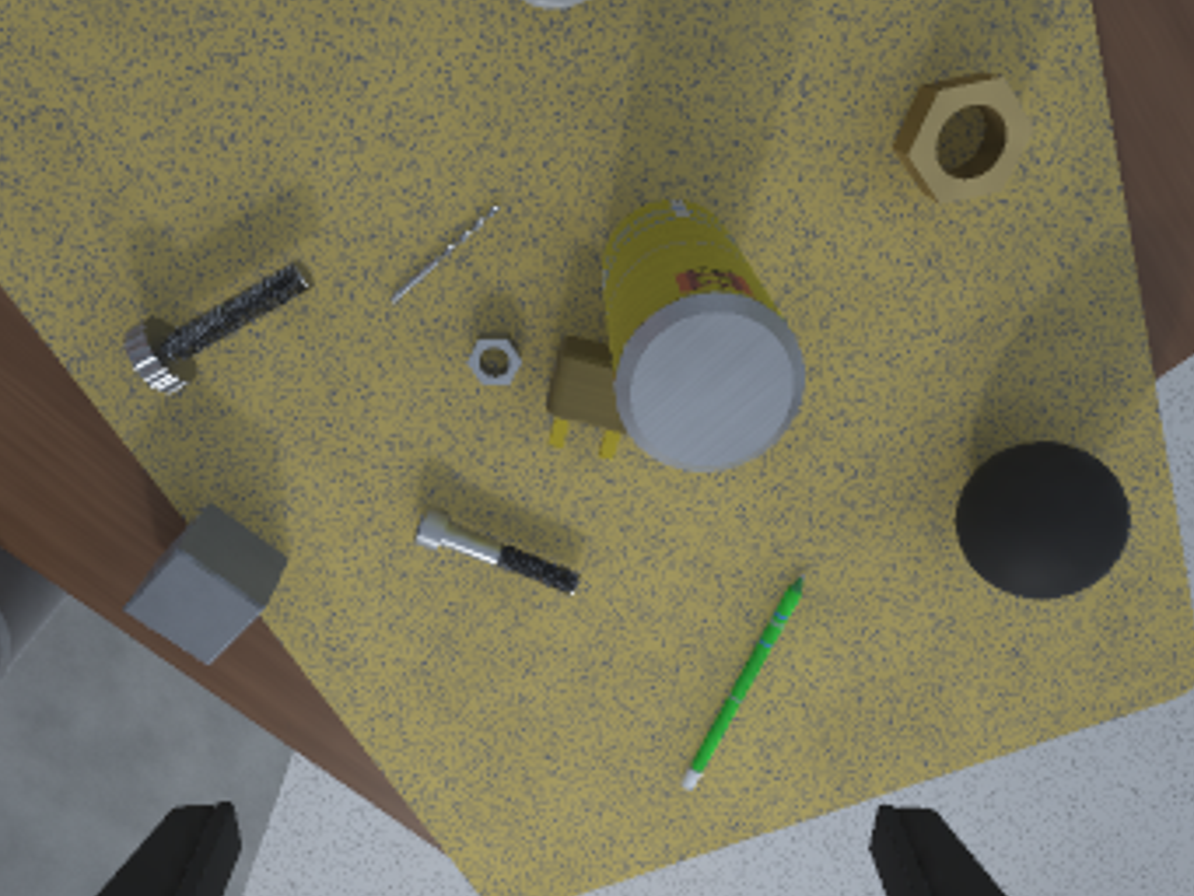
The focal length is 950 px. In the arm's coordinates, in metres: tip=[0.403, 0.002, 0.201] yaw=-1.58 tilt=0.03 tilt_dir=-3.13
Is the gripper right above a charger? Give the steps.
Charger: pixel (582, 393)
Spot straight below the gripper: (565, 276)
Offset right in the picture ≈ 0.007 m
Offset up in the picture ≈ -0.040 m
Picture right, in the arm's axes = (cos(yaw), sin(yaw)) = (cos(-1.58), sin(-1.58)) = (-0.009, -1.000)
Picture up, in the arm's axes = (-sin(yaw), cos(yaw)) = (1.000, -0.009)
Move = offset right × picture right + offset up × picture up = 0.007 × (-0.009, -1.000) + (-0.040) × (1.000, -0.009) = (-0.040, -0.007) m
New position = tip + move = (0.403, 0.002) + (-0.040, -0.007) = (0.363, -0.005) m
Length of the move = √((-0.040)² + (-0.007)²) = 0.041 m
Lined up (within 0.02 m)? 0.041 ≥ 0.02, so no
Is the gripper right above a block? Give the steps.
Block: pixel (208, 586)
Spot straight below the gripper: (565, 276)
Offset right in the picture ≈ -0.147 m
Offset up in the picture ≈ -0.121 m
Picture right, in the arm's axes = (cos(yaw), sin(yaw)) = (cos(-1.58), sin(-1.58)) = (-0.009, -1.000)
Picture up, in the arm's axes = (-sin(yaw), cos(yaw)) = (1.000, -0.009)
Move = offset right × picture right + offset up × picture up = -0.147 × (-0.009, -1.000) + (-0.121) × (1.000, -0.009) = (-0.120, 0.148) m
New position = tip + move = (0.403, 0.002) + (-0.120, 0.148) = (0.283, 0.150) m
Length of the move = √((-0.120)² + 0.148²) = 0.191 m
Lined up (within 0.02 m)? 0.191 ≥ 0.02, so no
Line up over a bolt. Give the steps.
Bolt: pixel (491, 551)
Spot straight below the gripper: (565, 276)
Offset right in the picture ≈ -0.031 m
Offset up in the picture ≈ -0.120 m
Picture right, in the arm's axes = (cos(yaw), sin(yaw)) = (cos(-1.58), sin(-1.58)) = (-0.009, -1.000)
Picture up, in the arm's axes = (-sin(yaw), cos(yaw)) = (1.000, -0.009)
Move = offset right × picture right + offset up × picture up = -0.031 × (-0.009, -1.000) + (-0.120) × (1.000, -0.009) = (-0.120, 0.032) m
New position = tip + move = (0.403, 0.002) + (-0.120, 0.032) = (0.283, 0.034) m
Length of the move = √((-0.120)² + 0.032²) = 0.124 m
Lined up to begin with (within 0.02 m)? 0.124 ≥ 0.02, so no
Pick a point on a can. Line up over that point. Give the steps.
Can: pixel (695, 341)
Spot straight below the gripper: (565, 276)
Offset right in the picture ≈ 0.035 m
Offset up in the picture ≈ 0.018 m, after correcting for the viewing angle (in raw pixels, the point is below the landing spot)
Picture right, in the arm's axes = (cos(yaw), sin(yaw)) = (cos(-1.58), sin(-1.58)) = (-0.009, -1.000)
Picture up, in the arm's axes = (-sin(yaw), cos(yaw)) = (1.000, -0.009)
Move = offset right × picture right + offset up × picture up = 0.035 × (-0.009, -1.000) + 0.018 × (1.000, -0.009) = (0.018, -0.035) m
New position = tip + move = (0.403, 0.002) + (0.018, -0.035) = (0.421, -0.033) m
Length of the move = √(0.018² + (-0.035)²) = 0.039 m
Lined up to begin with (within 0.02 m)? 0.039 ≥ 0.02, so no
